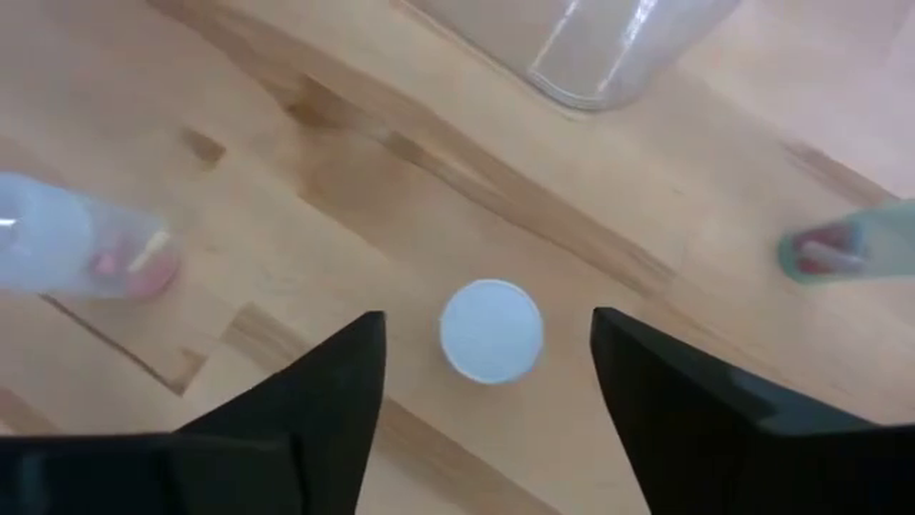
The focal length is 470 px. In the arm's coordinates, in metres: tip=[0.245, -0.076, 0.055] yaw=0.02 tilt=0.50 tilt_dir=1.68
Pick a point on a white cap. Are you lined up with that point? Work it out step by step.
White cap: pixel (491, 328)
Going straight down, the gripper lands at: (500, 336)
Gap right in the picture: about -0.002 m
Gap up in the picture: about 0.002 m
Picture right, in the arm's axes = (cos(yaw), sin(yaw)) = (cos(0.02), sin(0.02)) = (1.000, 0.020)
Picture up, in the arm's axes = (-sin(yaw), cos(yaw)) = (-0.020, 1.000)
Move = gap right * picture right + gap up * picture up = -0.002 * (1.000, 0.020) + 0.002 * (-0.020, 1.000) = (-0.002, 0.002) m
Goal = tip + move = (0.245, -0.076) + (-0.002, 0.002) = (0.243, -0.074) m
Length of the move = sqrt((-0.002)^2 + 0.002^2) = 0.003 m
Lined up (within 0.02 m)? 0.003 < 0.02, so yes
